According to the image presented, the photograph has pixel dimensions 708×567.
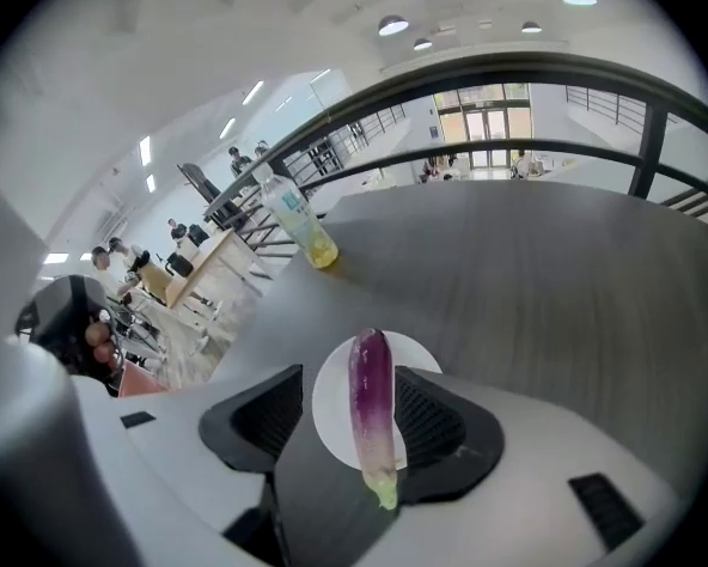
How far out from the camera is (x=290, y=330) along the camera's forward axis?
29.7 cm

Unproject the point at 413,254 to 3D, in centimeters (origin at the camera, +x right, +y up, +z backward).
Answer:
(9.5, 4.7, -28.2)

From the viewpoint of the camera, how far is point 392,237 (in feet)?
1.074

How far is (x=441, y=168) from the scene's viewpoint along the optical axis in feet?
18.543

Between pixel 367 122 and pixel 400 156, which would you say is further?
pixel 367 122

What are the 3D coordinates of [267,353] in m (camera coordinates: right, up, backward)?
(-0.151, -0.123, -0.287)

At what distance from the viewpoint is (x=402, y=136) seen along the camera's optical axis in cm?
441.0

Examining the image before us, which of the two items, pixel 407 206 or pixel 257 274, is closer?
pixel 407 206

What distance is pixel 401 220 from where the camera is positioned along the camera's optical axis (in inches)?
13.64

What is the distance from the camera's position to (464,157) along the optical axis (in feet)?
16.372

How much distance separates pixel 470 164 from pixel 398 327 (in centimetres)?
765.5

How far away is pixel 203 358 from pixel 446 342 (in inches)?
110.97

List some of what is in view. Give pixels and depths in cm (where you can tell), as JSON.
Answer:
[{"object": "eggplant", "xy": [372, 406]}, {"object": "bottle", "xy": [298, 224], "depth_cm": 28.7}, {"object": "plate", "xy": [331, 400], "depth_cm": 18.5}]

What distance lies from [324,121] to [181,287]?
143.5cm

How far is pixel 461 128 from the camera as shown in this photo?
4.273 m

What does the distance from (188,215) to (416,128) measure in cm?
791.8

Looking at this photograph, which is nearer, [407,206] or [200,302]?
[407,206]

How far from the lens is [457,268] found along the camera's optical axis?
0.759ft
